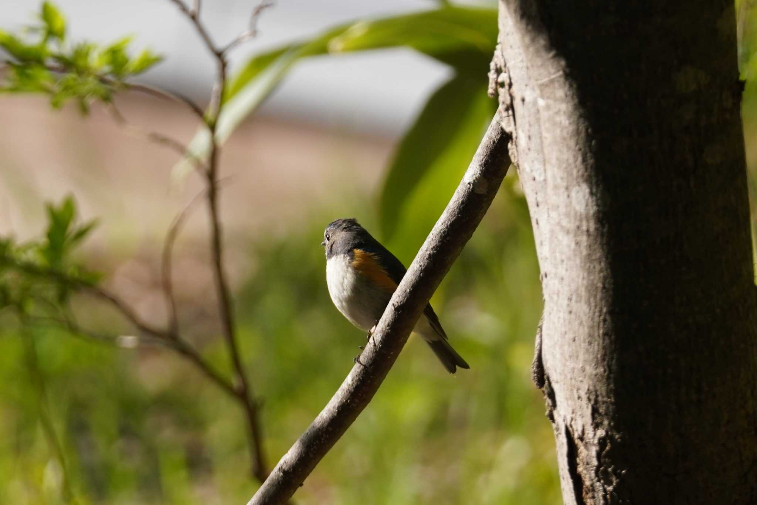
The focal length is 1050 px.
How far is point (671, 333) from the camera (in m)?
0.431
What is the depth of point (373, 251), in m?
0.693
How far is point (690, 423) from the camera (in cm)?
43.5
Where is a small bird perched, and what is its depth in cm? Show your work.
Location: (374, 285)
Edges: (324, 231), (455, 369)
Size in pixels = √((455 − 324)² + (369 − 231)²) = 190 px
Actual size ≈ 12.5 cm
Distance = focal length × actual size / size in pixels = 1050 × 12.5 / 190 = 69.1 cm
